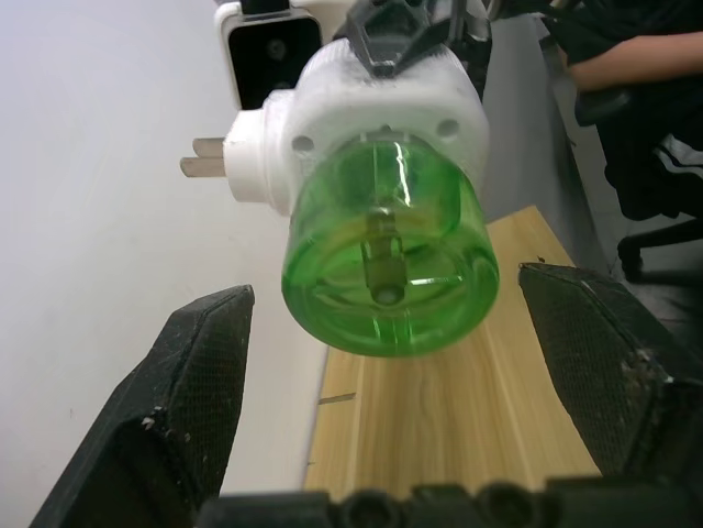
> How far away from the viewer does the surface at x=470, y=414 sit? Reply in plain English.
It's about 36.1 centimeters away.
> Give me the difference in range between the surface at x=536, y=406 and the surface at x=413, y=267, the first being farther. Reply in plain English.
I'd say 23.6 centimeters.
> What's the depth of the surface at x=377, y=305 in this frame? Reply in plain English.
It's roughly 10.1 centimeters from the lens.
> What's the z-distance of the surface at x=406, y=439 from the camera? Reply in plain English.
About 37.7 centimeters from the camera.
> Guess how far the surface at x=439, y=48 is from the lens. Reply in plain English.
Depth: 11.1 centimeters.
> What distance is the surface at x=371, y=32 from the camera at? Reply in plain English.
Approximately 11.0 centimeters.
